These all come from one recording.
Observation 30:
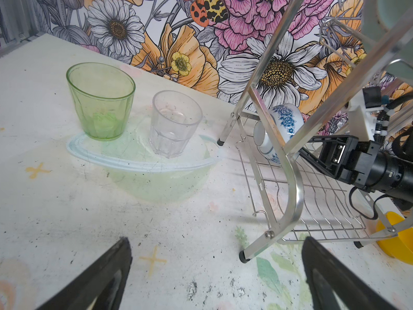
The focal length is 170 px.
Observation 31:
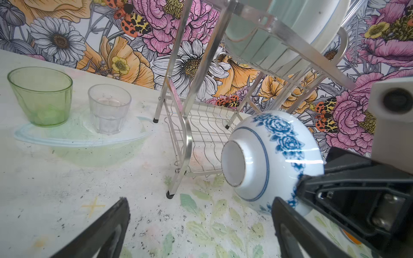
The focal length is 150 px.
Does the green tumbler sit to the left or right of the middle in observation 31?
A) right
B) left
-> B) left
